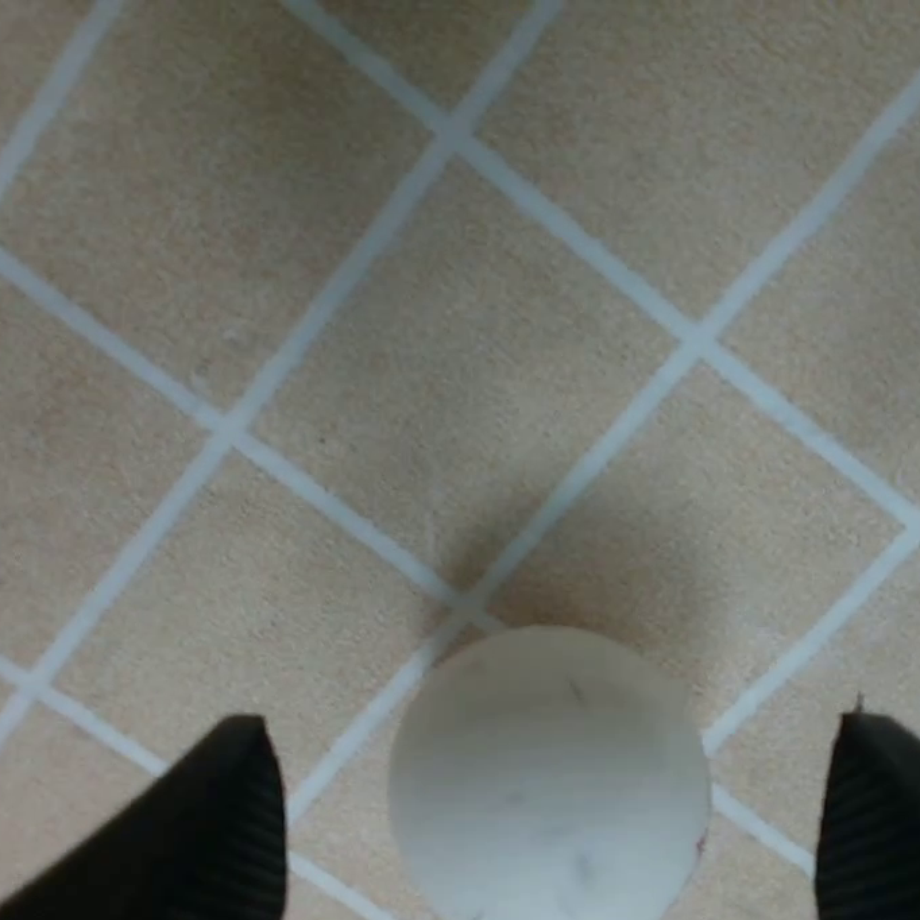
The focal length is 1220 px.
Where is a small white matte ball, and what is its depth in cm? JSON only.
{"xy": [552, 770], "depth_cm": 13.4}
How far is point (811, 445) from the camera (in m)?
0.157
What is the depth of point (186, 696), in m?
0.170
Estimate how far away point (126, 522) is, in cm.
16.2
